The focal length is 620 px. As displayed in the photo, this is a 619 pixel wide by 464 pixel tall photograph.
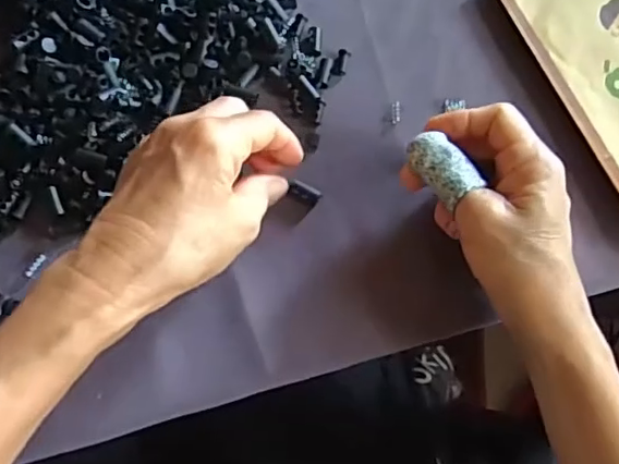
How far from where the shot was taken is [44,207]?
1.184 feet

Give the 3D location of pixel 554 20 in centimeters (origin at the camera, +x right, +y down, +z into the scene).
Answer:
(15.9, -13.7, 37.5)

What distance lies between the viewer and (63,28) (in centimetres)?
37.5

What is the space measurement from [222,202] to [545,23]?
24.5 centimetres

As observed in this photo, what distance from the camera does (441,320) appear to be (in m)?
0.34

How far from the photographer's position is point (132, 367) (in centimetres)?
33.7

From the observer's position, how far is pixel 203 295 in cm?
34.3

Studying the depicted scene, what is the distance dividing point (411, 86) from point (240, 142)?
5.57 inches

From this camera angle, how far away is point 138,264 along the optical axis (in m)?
0.26

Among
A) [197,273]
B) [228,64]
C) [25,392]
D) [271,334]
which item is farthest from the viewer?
[228,64]

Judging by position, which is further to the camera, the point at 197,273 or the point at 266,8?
the point at 266,8

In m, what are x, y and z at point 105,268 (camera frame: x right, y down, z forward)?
(-0.080, 0.013, 0.258)

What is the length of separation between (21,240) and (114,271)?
13.2 centimetres

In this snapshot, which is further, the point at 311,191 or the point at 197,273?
the point at 311,191

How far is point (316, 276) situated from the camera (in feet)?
1.16

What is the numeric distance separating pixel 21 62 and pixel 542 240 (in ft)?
1.00

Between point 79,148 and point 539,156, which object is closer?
point 539,156

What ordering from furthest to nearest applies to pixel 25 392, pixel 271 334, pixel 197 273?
pixel 271 334 > pixel 197 273 > pixel 25 392

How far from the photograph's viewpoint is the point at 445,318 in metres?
0.34

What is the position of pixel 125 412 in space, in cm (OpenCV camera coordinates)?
(-9.1, 9.0, 33.6)

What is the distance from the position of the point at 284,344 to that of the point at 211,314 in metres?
0.04

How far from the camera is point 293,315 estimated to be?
34.6 cm

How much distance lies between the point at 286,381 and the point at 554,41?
0.861ft
